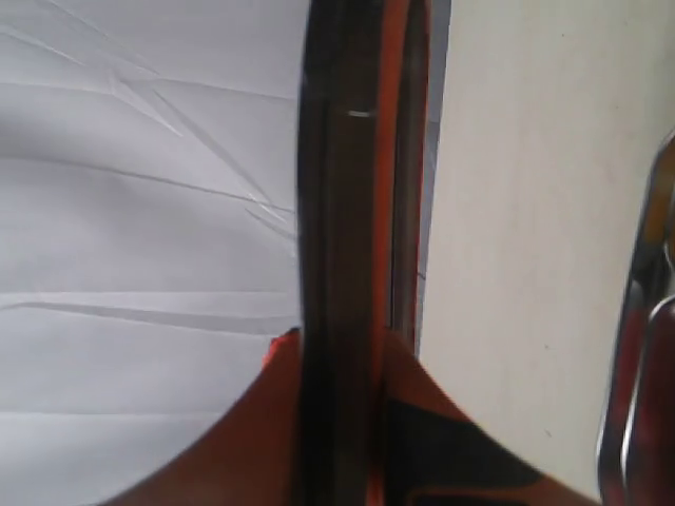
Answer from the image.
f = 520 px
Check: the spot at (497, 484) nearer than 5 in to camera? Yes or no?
yes

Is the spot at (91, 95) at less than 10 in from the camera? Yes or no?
no

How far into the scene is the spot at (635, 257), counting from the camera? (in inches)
approx. 10.9 in

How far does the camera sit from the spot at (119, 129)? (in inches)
approx. 24.8 in

